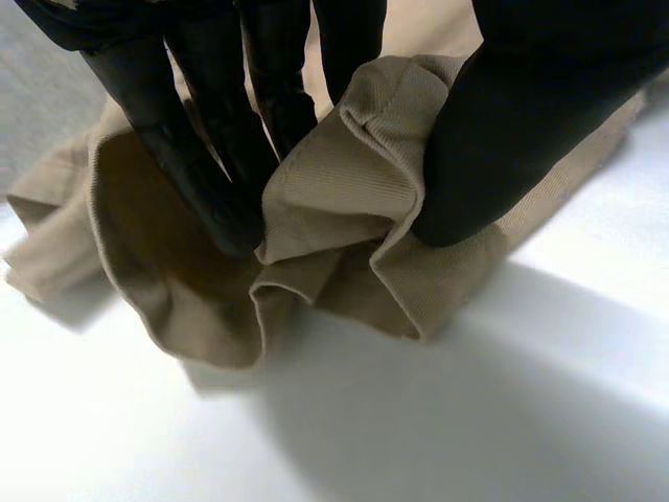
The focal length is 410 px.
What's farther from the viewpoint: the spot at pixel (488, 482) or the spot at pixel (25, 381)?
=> The spot at pixel (25, 381).
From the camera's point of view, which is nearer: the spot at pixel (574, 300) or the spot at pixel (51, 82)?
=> The spot at pixel (574, 300).
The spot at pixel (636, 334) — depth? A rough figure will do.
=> 171 mm.
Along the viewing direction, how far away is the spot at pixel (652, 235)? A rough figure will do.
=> 194 mm.
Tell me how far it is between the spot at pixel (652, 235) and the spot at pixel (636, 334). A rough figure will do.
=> 55 mm.
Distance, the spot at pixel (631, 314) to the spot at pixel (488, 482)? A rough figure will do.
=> 95 mm.
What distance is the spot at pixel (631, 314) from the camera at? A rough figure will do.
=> 176 mm.
